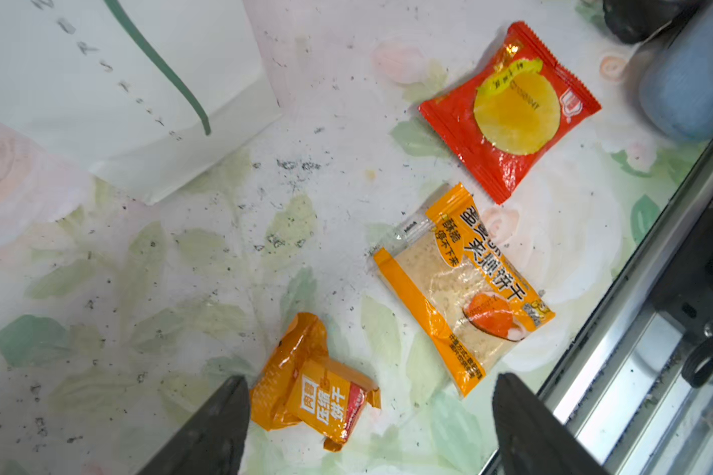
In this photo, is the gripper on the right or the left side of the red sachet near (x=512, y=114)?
left
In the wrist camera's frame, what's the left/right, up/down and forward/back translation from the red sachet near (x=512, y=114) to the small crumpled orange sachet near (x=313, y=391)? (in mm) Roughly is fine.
131 mm left / 160 mm down / 38 mm back
